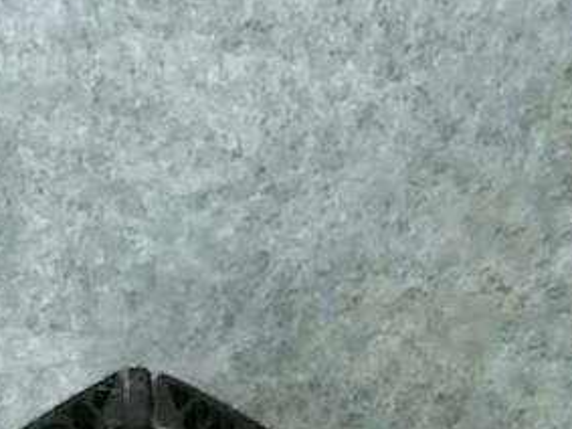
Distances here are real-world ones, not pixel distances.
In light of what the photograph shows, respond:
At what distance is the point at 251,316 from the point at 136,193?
24 mm

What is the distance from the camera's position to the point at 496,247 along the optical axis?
0.440ft

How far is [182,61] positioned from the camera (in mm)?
122

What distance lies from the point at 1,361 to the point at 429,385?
61 mm

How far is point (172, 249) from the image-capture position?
12.5 cm

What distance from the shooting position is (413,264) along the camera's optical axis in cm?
13.2

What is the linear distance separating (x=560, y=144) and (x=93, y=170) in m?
0.065

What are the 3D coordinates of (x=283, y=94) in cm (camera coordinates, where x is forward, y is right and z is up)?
(12.5, 0.0, 1.6)

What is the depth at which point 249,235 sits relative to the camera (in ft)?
0.417

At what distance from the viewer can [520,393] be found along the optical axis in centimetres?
13.8

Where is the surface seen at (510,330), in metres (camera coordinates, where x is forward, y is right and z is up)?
(0.136, 0.032, -0.017)

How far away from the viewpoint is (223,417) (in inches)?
4.38

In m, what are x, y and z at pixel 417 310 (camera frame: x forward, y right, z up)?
(0.133, 0.019, -0.014)

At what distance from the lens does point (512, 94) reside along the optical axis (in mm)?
131

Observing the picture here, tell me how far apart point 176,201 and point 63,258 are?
0.056ft

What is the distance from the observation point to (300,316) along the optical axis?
0.130 meters

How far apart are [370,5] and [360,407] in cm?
5.6
